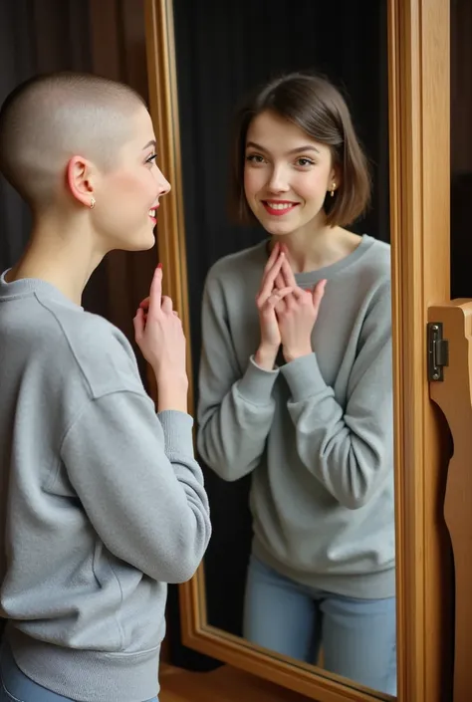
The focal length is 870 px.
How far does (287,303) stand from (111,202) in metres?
0.56

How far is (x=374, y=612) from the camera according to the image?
1565 millimetres

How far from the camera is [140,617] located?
106 centimetres

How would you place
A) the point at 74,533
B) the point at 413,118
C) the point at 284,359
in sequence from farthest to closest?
the point at 284,359 → the point at 413,118 → the point at 74,533

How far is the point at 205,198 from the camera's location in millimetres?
1716

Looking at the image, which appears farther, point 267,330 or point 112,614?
point 267,330

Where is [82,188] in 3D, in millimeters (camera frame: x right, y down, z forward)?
(-183, -193, 1029)

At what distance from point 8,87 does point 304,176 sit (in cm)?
69

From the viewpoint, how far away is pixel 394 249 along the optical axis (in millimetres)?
1405

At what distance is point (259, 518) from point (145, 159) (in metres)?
0.86

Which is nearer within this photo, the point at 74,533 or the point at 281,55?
the point at 74,533

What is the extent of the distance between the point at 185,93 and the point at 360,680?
1.16 m

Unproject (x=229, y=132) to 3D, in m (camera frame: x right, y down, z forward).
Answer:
(-0.01, -0.41, 1.64)

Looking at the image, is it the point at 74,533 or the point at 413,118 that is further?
the point at 413,118

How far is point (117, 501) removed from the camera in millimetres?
964

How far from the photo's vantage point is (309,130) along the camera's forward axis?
1.47 metres

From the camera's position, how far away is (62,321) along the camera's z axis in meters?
0.97

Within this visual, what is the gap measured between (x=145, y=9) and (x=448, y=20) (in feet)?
1.92

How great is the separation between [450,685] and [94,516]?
91cm

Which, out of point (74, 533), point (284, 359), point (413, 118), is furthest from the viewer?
point (284, 359)

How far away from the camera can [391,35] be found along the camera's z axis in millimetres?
1354

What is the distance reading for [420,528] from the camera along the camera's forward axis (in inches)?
57.5

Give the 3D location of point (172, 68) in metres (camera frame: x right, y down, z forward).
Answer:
(-0.12, -0.55, 1.67)
